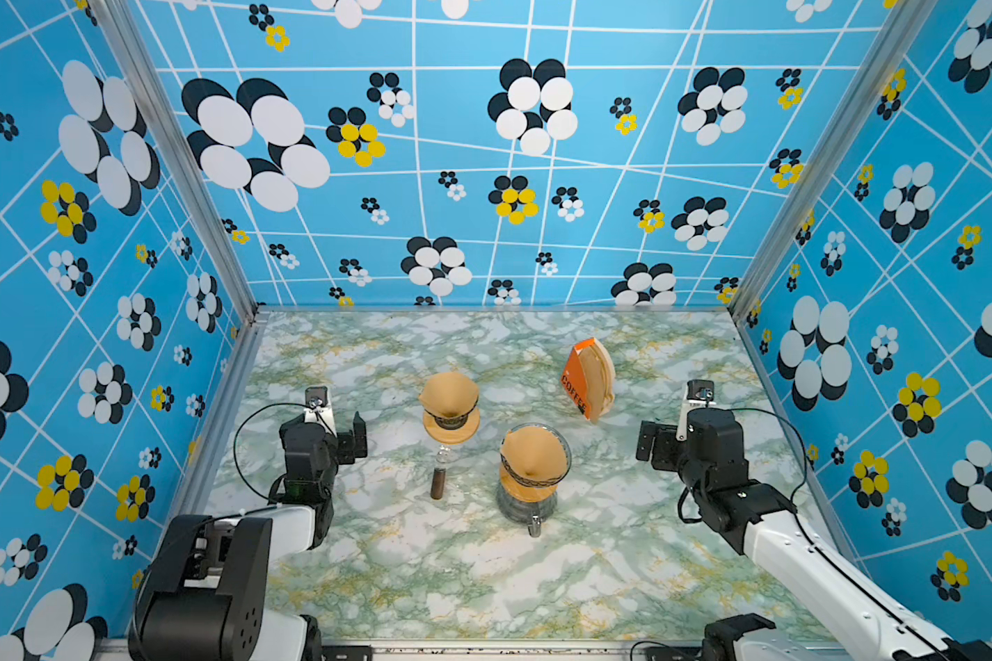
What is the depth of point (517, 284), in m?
1.23
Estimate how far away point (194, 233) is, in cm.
104.8
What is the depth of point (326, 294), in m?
1.24
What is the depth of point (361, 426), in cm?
86.1
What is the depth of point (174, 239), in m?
0.97
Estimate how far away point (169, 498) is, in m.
0.96
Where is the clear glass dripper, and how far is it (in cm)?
(536, 454), 81.8 cm
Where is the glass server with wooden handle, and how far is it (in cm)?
(438, 477), 88.0 cm
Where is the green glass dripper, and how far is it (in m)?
(445, 422), 0.898 m
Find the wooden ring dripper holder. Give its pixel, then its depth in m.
(461, 435), 0.880 m
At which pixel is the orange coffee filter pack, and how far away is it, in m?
(588, 377), 0.999 m
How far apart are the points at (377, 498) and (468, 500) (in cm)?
16.7
